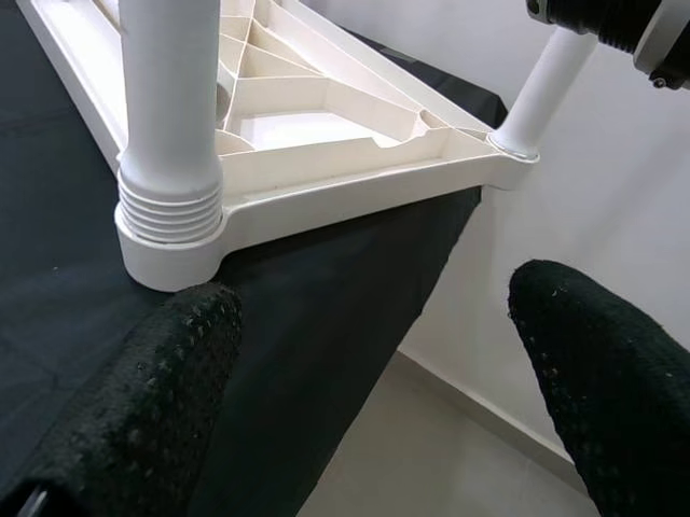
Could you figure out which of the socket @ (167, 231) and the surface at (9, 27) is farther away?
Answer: The surface at (9, 27) is deeper.
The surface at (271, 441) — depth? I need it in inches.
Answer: Approximately 8.5 in.
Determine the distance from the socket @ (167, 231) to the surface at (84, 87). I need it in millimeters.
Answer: I get 151 mm.
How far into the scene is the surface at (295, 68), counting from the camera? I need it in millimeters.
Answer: It's roughly 413 mm from the lens.
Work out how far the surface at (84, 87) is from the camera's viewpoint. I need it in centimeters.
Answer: 28.2 cm from the camera.
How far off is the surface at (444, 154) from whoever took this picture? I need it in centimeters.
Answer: It's roughly 38.6 cm from the lens.
